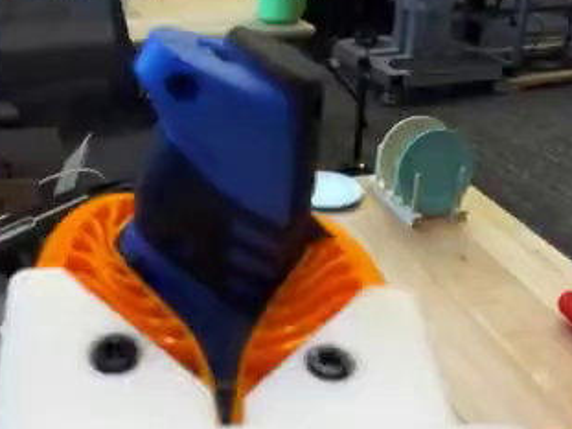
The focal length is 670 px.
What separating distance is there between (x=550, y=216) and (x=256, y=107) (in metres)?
3.025

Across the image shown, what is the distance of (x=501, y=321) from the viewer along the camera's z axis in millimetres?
748

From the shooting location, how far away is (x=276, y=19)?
274.8 cm

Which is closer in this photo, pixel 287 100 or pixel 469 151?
pixel 287 100

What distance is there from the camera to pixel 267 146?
159mm

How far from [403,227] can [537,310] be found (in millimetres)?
206

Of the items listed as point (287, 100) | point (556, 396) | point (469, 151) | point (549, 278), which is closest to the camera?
point (287, 100)

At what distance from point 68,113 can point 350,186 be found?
4.714 feet

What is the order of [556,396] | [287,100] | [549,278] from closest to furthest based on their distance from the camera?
[287,100] < [556,396] < [549,278]

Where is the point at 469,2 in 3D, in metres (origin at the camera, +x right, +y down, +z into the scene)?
(1.333, -1.554, 5.002)

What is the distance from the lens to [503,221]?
94.2 cm

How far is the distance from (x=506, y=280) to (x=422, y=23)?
3.820 m

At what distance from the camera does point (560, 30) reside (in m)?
4.991

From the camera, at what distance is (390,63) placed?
4.352m

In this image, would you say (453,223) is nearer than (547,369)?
No

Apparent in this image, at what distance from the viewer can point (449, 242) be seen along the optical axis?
892mm

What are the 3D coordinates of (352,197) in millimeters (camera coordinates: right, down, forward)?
(92, -24, 968)

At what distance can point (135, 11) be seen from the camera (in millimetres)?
2742

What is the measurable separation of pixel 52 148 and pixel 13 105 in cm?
87.5

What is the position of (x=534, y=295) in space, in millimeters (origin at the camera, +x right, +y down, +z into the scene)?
(275, 89, 793)

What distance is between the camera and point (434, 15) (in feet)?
14.323

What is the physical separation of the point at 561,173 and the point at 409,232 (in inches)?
106.56

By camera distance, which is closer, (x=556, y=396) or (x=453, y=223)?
(x=556, y=396)
